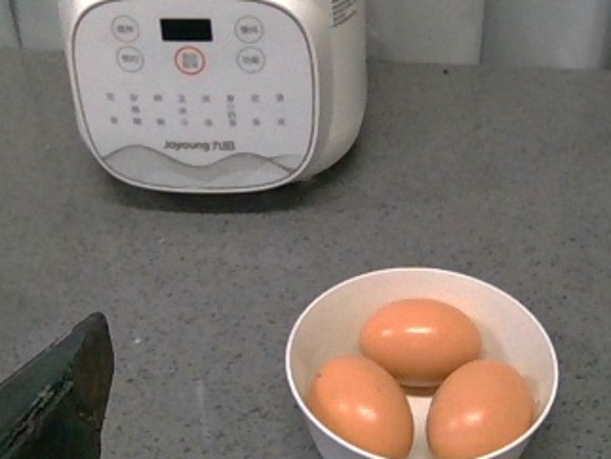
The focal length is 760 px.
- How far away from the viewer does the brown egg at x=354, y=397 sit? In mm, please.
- 322 millimetres
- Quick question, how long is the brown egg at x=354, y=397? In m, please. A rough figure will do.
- 0.05 metres
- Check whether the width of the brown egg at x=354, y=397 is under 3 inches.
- yes
